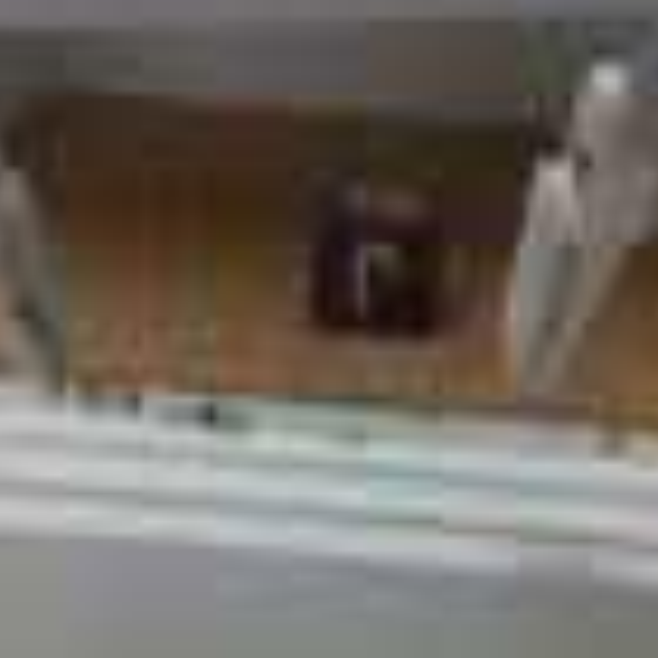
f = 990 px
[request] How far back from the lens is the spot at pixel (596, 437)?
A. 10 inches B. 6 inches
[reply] A
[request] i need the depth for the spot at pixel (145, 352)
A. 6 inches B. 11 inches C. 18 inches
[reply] B
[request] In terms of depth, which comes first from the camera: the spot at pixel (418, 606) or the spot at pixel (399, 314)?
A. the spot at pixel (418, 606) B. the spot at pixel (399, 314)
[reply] A
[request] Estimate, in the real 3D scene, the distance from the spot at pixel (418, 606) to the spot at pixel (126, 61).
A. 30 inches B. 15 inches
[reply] B
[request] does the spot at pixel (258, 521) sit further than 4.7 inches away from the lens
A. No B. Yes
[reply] B
